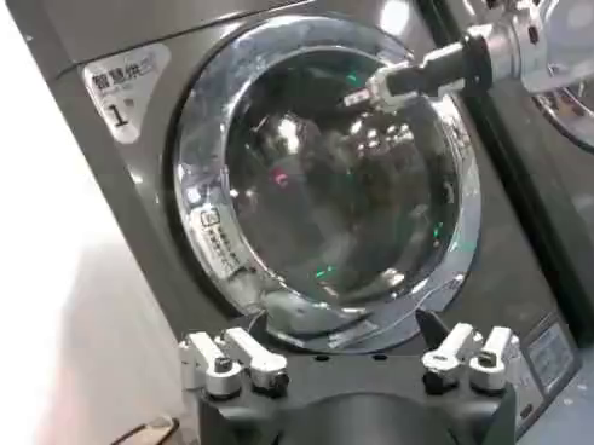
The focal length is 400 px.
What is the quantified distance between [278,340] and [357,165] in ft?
1.115

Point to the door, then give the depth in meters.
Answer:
[327,181], 0.704 meters

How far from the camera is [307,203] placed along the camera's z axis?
687 millimetres

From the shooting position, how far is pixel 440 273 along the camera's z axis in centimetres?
67.2

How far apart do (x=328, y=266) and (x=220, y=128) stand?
282 mm

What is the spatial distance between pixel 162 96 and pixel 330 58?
29.0 cm

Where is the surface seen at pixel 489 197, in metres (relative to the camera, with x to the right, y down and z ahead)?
(0.400, -0.052, 0.801)

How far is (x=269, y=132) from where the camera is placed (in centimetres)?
68.1

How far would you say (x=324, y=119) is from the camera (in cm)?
71.5

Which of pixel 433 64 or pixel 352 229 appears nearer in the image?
pixel 433 64

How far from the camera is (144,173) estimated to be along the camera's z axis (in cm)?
58.7

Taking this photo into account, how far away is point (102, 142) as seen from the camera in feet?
1.929

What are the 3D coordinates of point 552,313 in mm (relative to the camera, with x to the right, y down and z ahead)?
(538, 192, 795)

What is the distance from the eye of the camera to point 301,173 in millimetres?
691

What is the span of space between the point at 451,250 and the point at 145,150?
1.709ft

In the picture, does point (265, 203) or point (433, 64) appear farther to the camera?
point (265, 203)

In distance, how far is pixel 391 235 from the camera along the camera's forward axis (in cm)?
72.1
